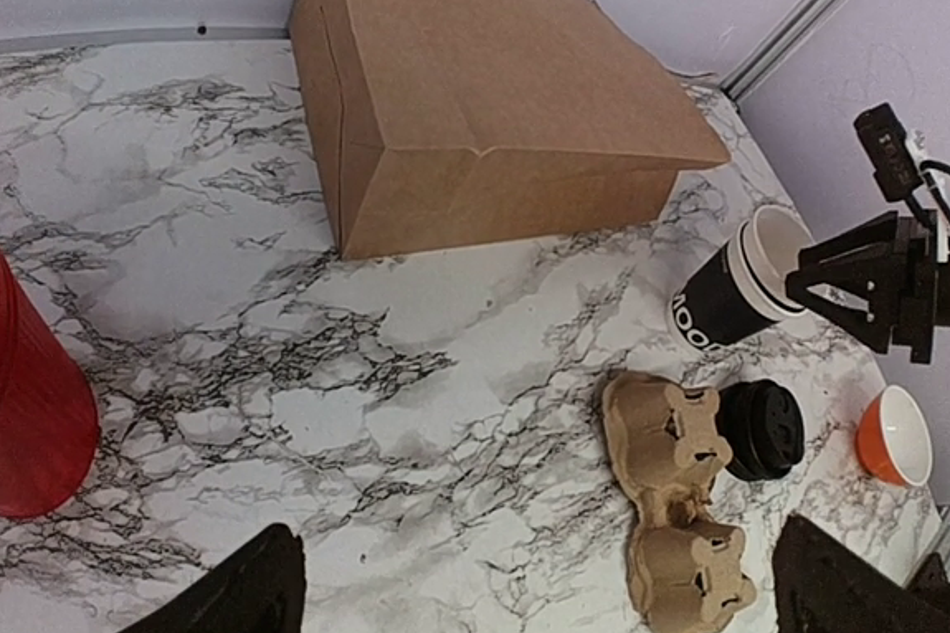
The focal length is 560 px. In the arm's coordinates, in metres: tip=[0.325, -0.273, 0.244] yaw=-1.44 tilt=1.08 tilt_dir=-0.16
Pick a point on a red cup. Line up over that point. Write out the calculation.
Red cup: at (57, 415)
Spot straight below the gripper: (341, 572)
Gap right in the image ≈ -0.152 m
Gap up in the image ≈ 0.040 m
Image right, in the arm's axes = (cos(yaw), sin(yaw)) = (cos(-1.44), sin(-1.44)) = (0.130, -0.991)
Image up, in the arm's axes = (-sin(yaw), cos(yaw)) = (0.991, 0.130)
Move = gap right × image right + gap up × image up = -0.152 × (0.130, -0.991) + 0.040 × (0.991, 0.130) = (0.020, 0.156) m
Target = tip + move = (0.325, -0.273) + (0.020, 0.156) = (0.345, -0.117) m
Distance to move = √(0.020² + 0.156²) = 0.157 m
Already lined up (within 0.02 m)? 0.157 ≥ 0.02, so no
